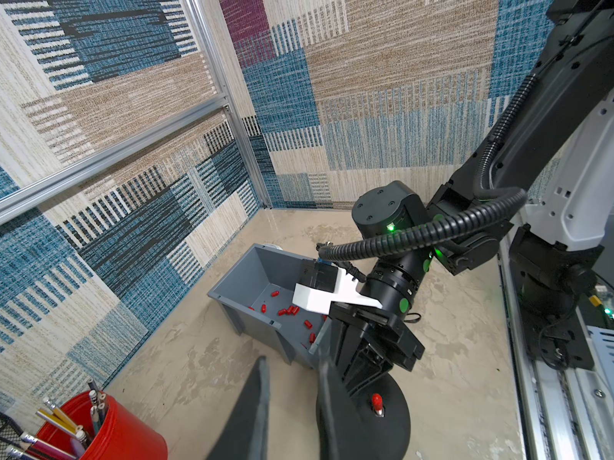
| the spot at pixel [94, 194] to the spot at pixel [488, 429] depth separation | 17 centimetres |
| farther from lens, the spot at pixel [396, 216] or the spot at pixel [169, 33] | the spot at pixel [169, 33] |
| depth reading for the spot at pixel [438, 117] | 61 centimetres |
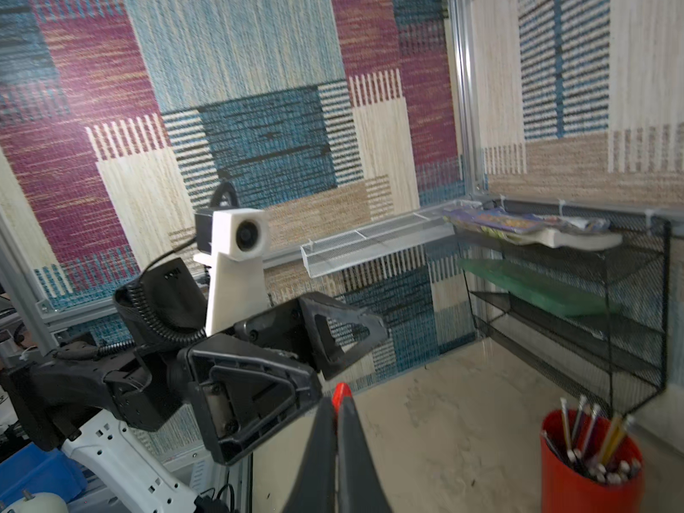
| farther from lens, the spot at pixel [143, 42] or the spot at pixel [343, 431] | the spot at pixel [143, 42] |
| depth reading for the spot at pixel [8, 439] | 91 centimetres |
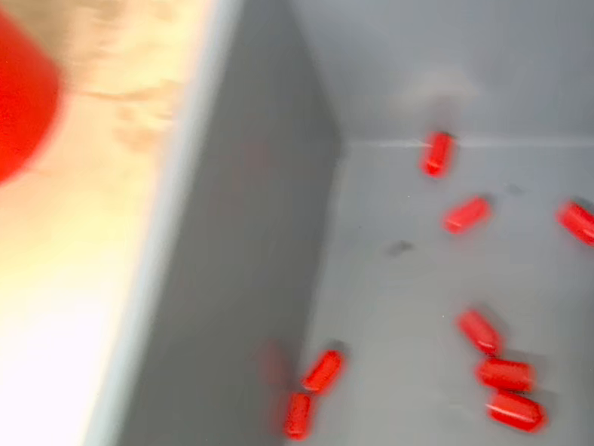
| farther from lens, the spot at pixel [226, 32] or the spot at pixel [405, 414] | the spot at pixel [405, 414] |
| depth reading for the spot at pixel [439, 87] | 23 centimetres |
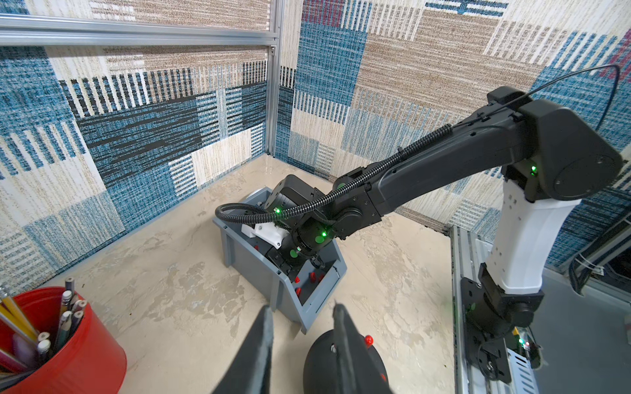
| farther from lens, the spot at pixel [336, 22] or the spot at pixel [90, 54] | the spot at pixel [336, 22] |
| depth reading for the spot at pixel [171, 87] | 51 centimetres |
